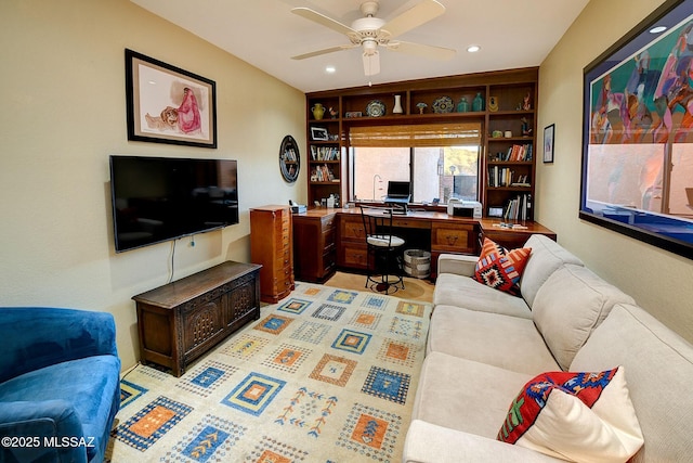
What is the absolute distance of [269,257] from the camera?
11.6 ft

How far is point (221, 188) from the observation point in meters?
3.13

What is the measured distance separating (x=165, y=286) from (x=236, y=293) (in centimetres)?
55

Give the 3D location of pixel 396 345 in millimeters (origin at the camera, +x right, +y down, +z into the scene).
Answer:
(411, 927, 2775)

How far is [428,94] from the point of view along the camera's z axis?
14.9ft

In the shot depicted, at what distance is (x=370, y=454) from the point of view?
170 cm

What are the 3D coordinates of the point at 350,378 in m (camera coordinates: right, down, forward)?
(0.03, 1.00, 2.32)

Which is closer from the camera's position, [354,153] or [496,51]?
[496,51]

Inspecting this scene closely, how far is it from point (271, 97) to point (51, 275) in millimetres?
2939

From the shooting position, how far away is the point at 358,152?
522cm

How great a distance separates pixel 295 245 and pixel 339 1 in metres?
2.73

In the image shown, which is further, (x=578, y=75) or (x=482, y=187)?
(x=482, y=187)

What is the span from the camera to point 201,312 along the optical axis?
99.0 inches

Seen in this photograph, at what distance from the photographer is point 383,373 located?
2.38m

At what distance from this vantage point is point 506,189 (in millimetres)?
4176

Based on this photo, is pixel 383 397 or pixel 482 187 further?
pixel 482 187

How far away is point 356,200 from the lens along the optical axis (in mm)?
5262

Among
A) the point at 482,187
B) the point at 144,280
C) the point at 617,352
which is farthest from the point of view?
the point at 482,187

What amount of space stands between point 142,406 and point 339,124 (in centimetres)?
405

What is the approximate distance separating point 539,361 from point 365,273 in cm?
304

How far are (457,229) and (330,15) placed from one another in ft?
8.48

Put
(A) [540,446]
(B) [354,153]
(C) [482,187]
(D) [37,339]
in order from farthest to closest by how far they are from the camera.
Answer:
1. (B) [354,153]
2. (C) [482,187]
3. (D) [37,339]
4. (A) [540,446]

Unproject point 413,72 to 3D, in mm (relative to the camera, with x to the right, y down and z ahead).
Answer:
(775, -1854, 3963)
